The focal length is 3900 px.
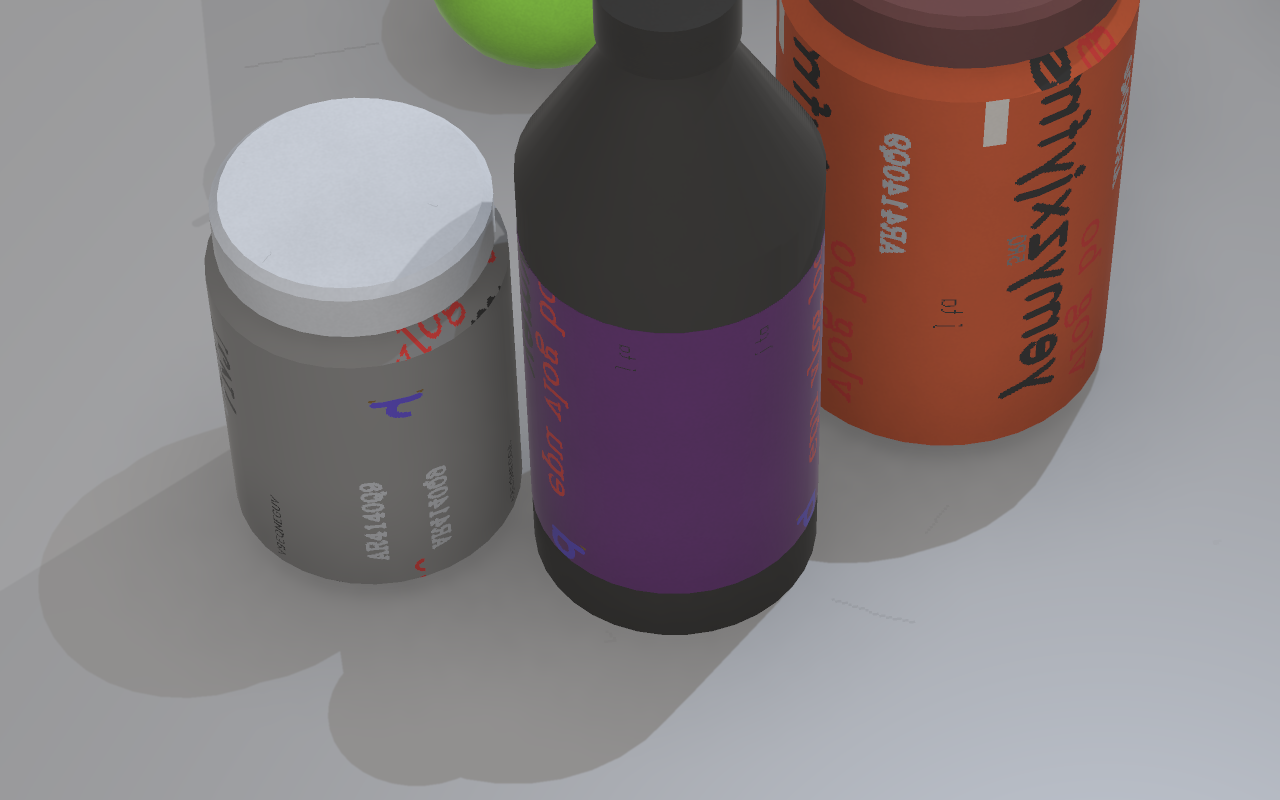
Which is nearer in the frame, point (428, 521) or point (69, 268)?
point (428, 521)

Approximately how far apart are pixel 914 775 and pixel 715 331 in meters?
0.116

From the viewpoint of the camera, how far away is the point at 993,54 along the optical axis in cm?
82.0

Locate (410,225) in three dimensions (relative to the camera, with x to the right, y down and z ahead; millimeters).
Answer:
(-49, -37, 829)

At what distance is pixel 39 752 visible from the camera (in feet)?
2.829

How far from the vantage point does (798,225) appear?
31.53 inches

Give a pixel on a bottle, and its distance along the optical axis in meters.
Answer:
[672,321], 0.803 meters

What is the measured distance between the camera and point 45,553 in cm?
90.0

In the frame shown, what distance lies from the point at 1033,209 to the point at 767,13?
180 mm

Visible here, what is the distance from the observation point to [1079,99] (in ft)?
2.746

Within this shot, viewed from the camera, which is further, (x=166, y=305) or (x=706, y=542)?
(x=166, y=305)

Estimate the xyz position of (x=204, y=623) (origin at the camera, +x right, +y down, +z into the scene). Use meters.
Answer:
(-0.099, 0.051, 0.885)

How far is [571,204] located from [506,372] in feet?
0.260

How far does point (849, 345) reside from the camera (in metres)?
0.894

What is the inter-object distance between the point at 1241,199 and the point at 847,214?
148 millimetres

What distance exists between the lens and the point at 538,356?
83.6 cm

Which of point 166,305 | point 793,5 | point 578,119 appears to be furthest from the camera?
point 166,305

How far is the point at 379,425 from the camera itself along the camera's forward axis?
33.23 inches
